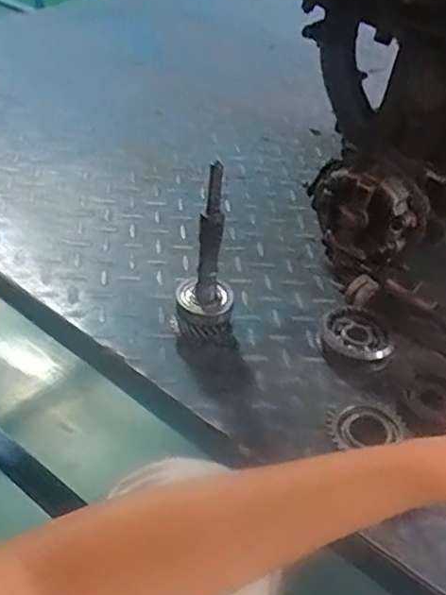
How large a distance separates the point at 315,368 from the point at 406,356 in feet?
0.293

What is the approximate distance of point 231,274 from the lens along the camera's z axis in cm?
68.2

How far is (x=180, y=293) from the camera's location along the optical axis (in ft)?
1.945

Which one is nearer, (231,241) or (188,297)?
(188,297)

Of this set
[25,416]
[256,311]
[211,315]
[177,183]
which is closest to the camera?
[211,315]

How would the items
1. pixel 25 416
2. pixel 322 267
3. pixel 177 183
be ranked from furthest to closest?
pixel 25 416
pixel 177 183
pixel 322 267

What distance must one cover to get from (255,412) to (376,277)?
0.682ft

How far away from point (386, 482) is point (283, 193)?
0.532 m

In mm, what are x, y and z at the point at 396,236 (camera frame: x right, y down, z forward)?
(167, -59, 615)

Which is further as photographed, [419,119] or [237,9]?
[237,9]

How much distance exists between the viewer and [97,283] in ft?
2.186

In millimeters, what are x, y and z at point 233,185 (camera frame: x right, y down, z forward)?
(14, -142, 822)

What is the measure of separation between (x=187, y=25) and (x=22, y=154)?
2.082 feet

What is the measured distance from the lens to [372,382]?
22.40 inches

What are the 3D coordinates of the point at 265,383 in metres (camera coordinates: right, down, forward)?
(0.038, 0.078, 0.573)

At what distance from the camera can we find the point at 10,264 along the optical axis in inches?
27.61

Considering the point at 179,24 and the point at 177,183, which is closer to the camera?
the point at 177,183

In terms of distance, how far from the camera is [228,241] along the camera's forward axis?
2.365ft

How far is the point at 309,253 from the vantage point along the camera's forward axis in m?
0.723

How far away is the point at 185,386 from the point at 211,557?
9.49 inches

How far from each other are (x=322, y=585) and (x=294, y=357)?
0.961ft

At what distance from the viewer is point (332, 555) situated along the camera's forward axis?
2.317 feet

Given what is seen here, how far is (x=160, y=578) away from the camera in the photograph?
13.00 inches
